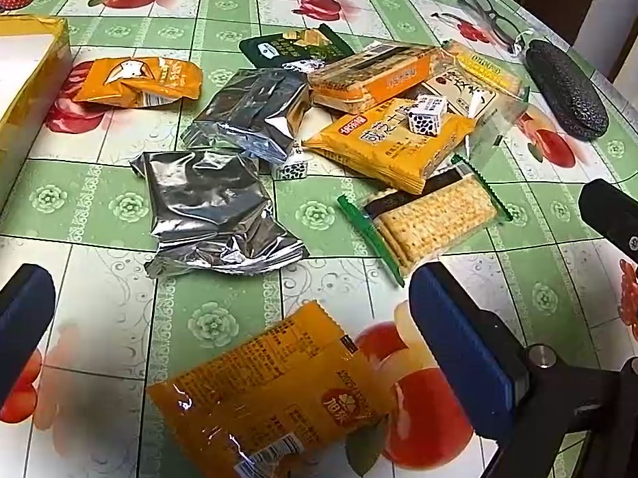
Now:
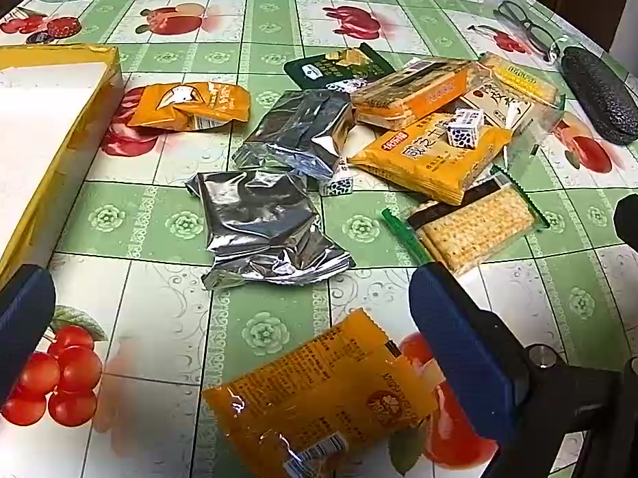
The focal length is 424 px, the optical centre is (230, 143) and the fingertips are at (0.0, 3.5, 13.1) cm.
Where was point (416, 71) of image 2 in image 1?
[377, 54]
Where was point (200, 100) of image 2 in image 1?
[149, 76]
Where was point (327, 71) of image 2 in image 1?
[284, 50]
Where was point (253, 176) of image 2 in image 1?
[202, 156]
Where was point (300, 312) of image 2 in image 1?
[249, 303]
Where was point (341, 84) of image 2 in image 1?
[298, 64]
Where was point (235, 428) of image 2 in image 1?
[182, 427]
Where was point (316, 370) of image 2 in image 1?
[267, 366]
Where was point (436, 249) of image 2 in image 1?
[394, 239]
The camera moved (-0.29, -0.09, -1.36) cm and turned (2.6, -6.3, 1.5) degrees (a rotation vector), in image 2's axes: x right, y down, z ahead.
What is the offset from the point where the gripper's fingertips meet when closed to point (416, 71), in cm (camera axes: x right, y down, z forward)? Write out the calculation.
Match in image 1: (377, 54)
Lens distortion: too large to triangulate
Depth by eye: about 31.5 cm
Right of the camera: about 15.0 cm
Down from the camera: about -5.8 cm
From the fingertips = (right, down, depth) - fingertips = (15.0, -5.8, 31.5) - (0.0, 3.5, 13.1) = (15.0, -9.3, 18.4) cm
Is that point where the fingertips would close? no
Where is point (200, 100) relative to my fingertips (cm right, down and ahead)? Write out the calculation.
Match in image 1: (149, 76)
Lens distortion: small
With the camera's turn undone = (149, 76) rotated by (-2.6, 6.3, -1.5) degrees = (195, 98)
Parallax in x = 195 - 200 = -5 px, too small to triangulate
Depth by eye: about 30.8 cm
Right of the camera = (x - centre x) * depth / focal length = (200 - 230) * 30.8 / 424 = -2.2 cm
Down from the camera = (y - centre y) * depth / focal length = (100 - 143) * 30.8 / 424 = -3.1 cm
From the fingertips = (right, down, depth) - fingertips = (-2.2, -3.1, 30.8) - (0.0, 3.5, 13.1) = (-2.2, -6.6, 17.7) cm
Is that point where the fingertips would close? no
